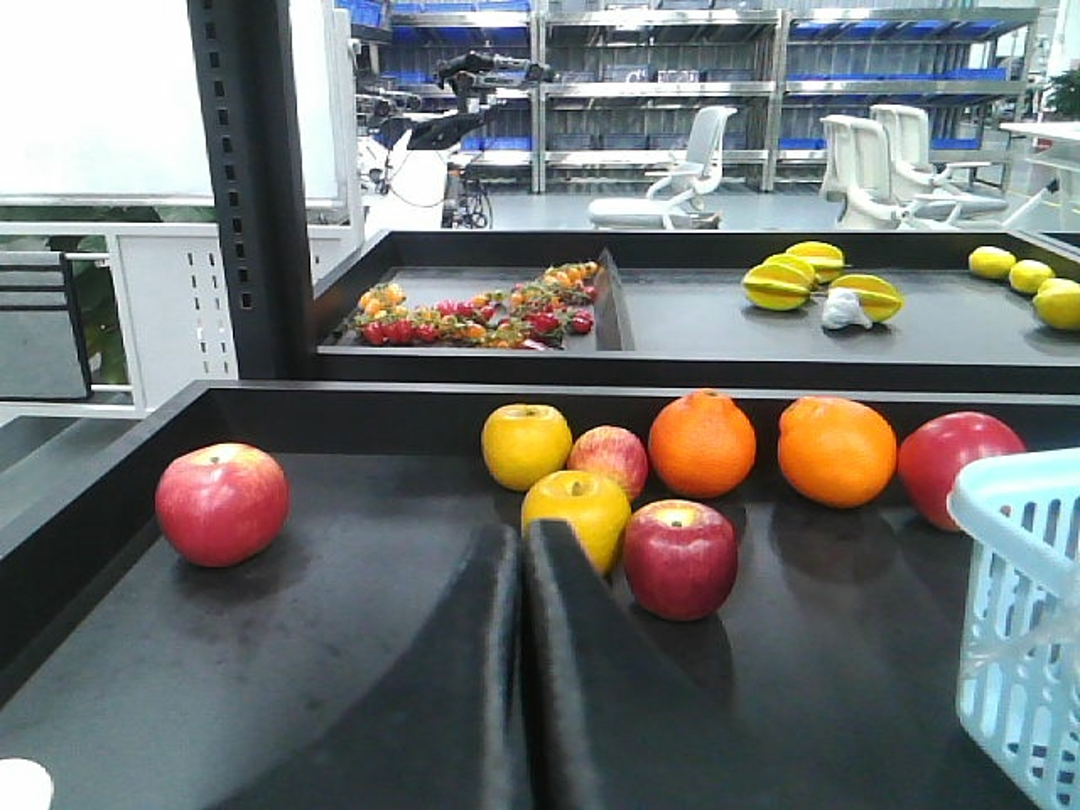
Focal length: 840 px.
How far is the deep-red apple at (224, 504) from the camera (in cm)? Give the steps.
Actual span ≈ 9.0 cm
Edge pixels: (205, 447), (242, 559)
Apparent span = √((242 − 205)² + (559 − 447)²) = 118 px
Distance from the camera = focal length × actual span / apparent span = 840 × 9.0 / 118 = 64.1 cm
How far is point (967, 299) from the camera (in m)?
1.356
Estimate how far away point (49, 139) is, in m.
1.542
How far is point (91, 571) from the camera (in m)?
0.640
